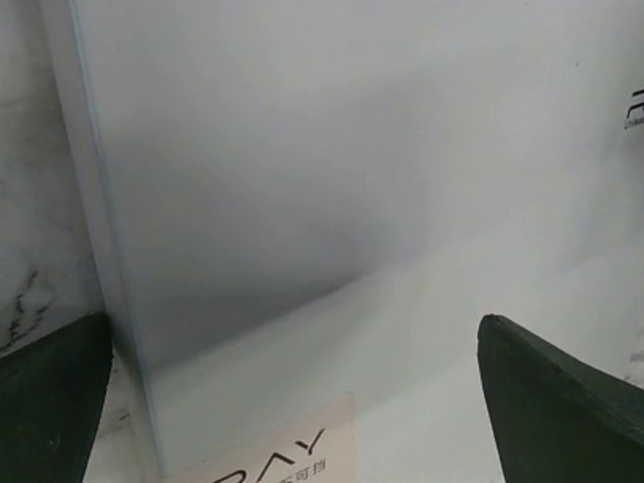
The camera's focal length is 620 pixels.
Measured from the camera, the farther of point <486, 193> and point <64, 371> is point <486, 193>.
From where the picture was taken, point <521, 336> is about 126 mm away.
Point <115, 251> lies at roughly 125 mm from the camera.
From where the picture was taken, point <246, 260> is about 143 mm away.
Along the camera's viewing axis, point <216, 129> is 126 mm out.
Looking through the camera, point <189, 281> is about 137 mm away.
